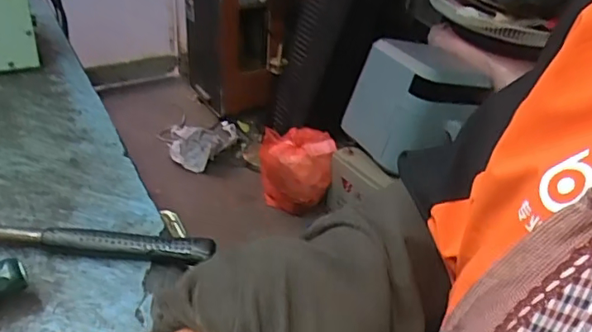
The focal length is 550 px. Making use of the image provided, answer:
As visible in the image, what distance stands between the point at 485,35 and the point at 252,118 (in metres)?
1.064

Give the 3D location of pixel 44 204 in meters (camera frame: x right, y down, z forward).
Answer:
(-0.211, 0.032, 0.463)

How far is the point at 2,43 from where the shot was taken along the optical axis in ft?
2.083

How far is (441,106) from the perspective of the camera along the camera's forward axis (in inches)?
59.37

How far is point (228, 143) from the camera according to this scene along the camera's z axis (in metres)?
2.037

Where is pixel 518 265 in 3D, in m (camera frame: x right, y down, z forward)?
(0.083, 0.037, 0.208)

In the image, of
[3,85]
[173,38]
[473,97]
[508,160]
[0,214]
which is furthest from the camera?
[173,38]

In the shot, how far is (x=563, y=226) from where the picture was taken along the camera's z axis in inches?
7.57

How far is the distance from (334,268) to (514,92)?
0.467 feet

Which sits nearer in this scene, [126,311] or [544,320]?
[544,320]

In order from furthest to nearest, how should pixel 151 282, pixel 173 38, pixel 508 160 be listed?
pixel 173 38 → pixel 151 282 → pixel 508 160

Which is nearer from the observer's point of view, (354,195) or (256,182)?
(354,195)

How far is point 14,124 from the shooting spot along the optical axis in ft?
1.839

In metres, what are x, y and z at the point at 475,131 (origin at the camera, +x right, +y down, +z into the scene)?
(0.102, -0.020, 0.315)

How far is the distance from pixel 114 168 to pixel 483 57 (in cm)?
130.5

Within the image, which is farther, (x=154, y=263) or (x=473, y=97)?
(x=473, y=97)

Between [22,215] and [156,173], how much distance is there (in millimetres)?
1283

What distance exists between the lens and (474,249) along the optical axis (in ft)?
0.902

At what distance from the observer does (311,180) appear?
68.96 inches

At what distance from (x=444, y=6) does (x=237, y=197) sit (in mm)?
859

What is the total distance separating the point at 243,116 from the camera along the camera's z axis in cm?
229.4

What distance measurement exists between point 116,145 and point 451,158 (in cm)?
34.5

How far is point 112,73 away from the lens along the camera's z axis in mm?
2422
